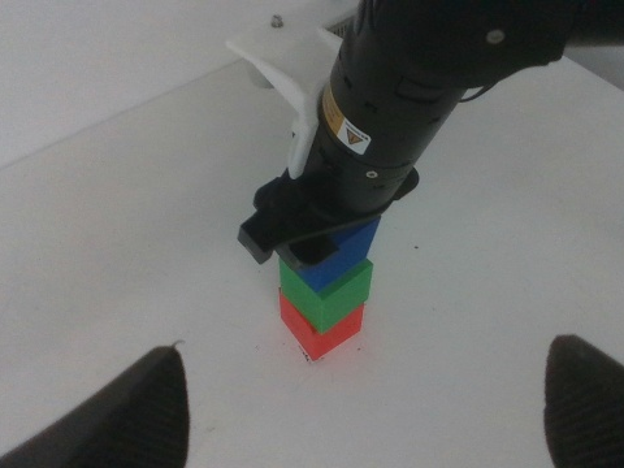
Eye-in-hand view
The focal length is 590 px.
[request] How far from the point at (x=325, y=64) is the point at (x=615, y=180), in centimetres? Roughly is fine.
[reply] approximately 44 cm
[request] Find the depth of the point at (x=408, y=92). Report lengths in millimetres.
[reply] approximately 226 mm
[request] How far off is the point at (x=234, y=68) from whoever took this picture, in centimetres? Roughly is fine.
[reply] approximately 72 cm
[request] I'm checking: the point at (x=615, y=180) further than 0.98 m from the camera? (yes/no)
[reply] no
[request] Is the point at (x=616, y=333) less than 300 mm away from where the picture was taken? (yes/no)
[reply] no
